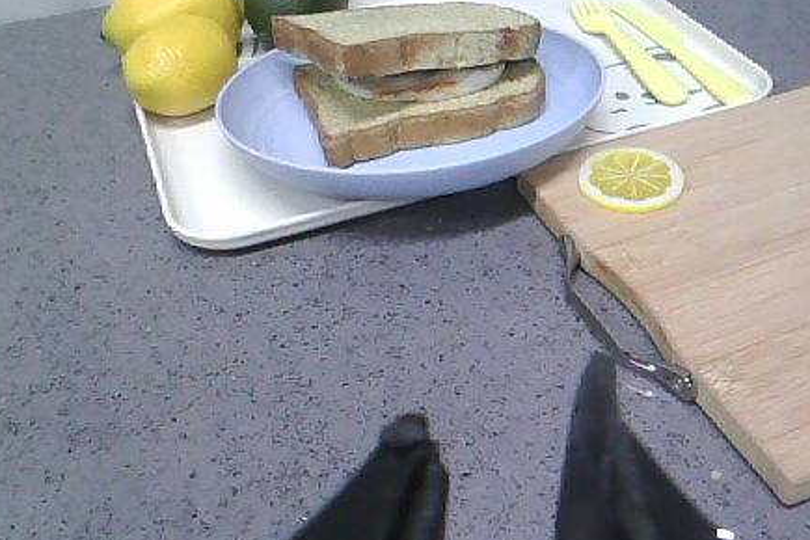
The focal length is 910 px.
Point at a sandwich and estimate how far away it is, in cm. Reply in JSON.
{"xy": [397, 77], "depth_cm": 51.7}
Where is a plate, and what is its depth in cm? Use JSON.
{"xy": [265, 120], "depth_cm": 55.5}
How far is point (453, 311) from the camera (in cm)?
44.1
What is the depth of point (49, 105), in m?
0.60
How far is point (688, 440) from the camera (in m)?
0.38
